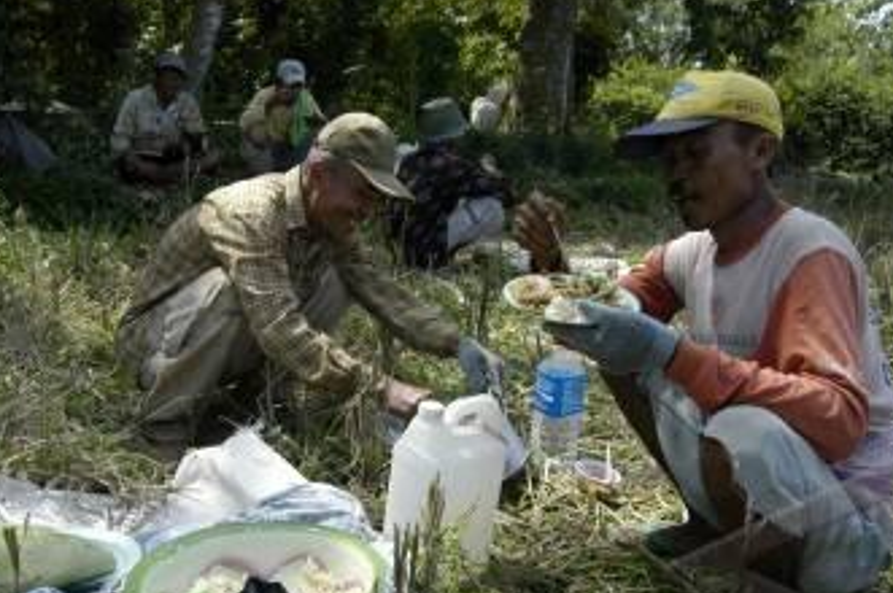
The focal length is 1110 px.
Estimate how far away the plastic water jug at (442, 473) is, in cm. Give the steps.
Opposite edges: (474, 395), (472, 565)
Actual size: about 38.7 cm
Apparent size = sqrt((474 - 472)^2 + (565 - 395)^2) = 170 px
Distance from the camera = focal length * actual size / apparent size = 1110 * 38.7 / 170 = 252.7 cm
